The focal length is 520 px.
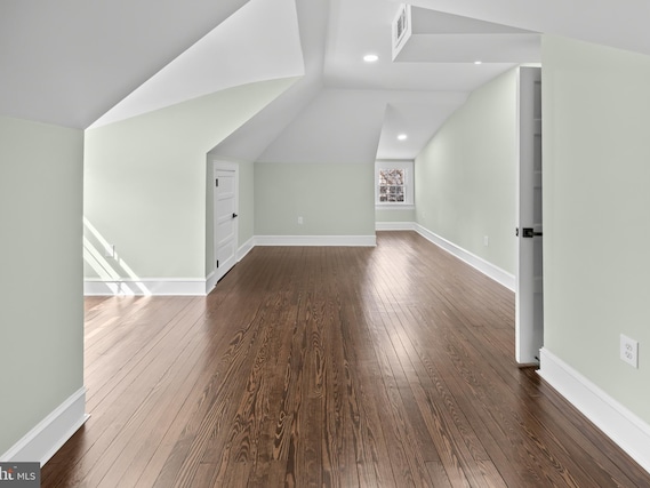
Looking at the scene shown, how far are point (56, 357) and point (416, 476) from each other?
1.58m

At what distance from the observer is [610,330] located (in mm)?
2322

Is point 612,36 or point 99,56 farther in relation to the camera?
point 99,56

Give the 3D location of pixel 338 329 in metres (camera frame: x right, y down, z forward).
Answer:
(0.11, 0.66, 3.98)

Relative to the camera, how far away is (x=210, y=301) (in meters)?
5.06

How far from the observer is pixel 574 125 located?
266 centimetres

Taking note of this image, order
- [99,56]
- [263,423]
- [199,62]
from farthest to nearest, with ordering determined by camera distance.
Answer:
[199,62]
[263,423]
[99,56]

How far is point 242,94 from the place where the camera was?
17.0ft

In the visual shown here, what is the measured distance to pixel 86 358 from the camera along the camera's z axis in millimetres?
3357

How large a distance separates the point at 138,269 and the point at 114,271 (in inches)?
9.7

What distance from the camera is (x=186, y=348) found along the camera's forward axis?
357 cm

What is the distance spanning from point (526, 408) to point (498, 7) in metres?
1.86

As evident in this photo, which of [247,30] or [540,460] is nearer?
[540,460]

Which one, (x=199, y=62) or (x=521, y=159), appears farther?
(x=199, y=62)

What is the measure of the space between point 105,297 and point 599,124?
15.1 feet

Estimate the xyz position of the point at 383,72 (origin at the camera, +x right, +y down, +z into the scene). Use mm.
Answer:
(666, -1959, 5920)

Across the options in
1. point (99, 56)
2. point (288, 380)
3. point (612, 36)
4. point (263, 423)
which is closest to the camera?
point (612, 36)

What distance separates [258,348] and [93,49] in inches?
87.1

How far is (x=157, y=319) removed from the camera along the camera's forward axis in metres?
4.37

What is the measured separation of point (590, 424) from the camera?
7.84ft

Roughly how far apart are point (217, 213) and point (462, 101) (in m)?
3.76

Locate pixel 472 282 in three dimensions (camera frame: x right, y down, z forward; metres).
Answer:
(1.67, 0.44, 5.85)

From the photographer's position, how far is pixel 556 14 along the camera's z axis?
1.61m
